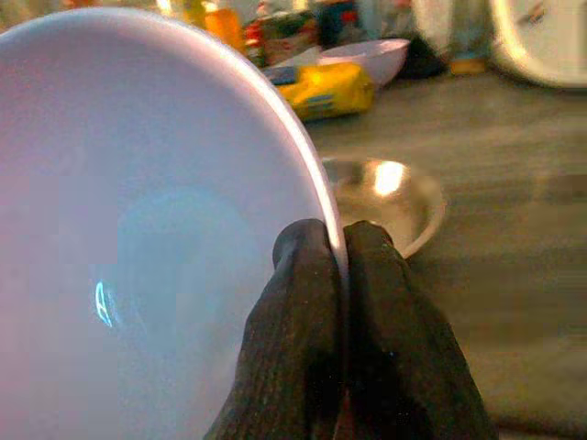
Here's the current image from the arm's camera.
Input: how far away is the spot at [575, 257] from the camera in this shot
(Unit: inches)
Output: 8.8 inches
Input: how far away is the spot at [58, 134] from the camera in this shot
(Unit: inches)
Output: 5.0 inches
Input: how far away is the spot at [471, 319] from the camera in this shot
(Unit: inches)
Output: 7.7 inches
